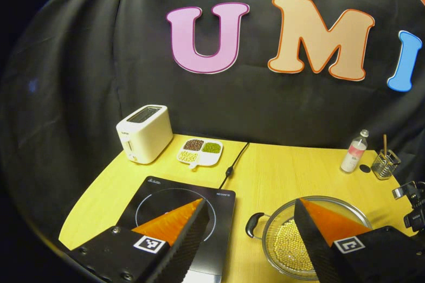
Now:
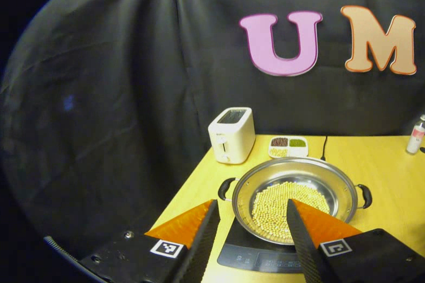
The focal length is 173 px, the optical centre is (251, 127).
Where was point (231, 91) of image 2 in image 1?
[154, 88]
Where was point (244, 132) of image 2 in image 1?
[150, 132]
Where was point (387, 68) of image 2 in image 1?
[324, 71]
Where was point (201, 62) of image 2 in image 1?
[128, 56]
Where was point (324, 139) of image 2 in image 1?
[244, 146]
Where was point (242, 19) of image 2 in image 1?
[169, 13]
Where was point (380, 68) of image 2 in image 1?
[315, 70]
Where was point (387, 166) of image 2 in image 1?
[313, 184]
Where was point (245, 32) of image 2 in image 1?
[170, 26]
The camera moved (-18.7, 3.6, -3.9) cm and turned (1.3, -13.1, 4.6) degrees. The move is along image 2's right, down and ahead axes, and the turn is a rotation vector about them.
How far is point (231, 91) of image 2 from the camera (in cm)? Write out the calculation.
Same point in image 1: (154, 88)
Lens distortion: too large to triangulate
Depth by eye ≈ 73.1 cm
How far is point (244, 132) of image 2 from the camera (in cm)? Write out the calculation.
Same point in image 1: (150, 132)
Lens distortion: too large to triangulate
Depth by eye ≈ 61.2 cm
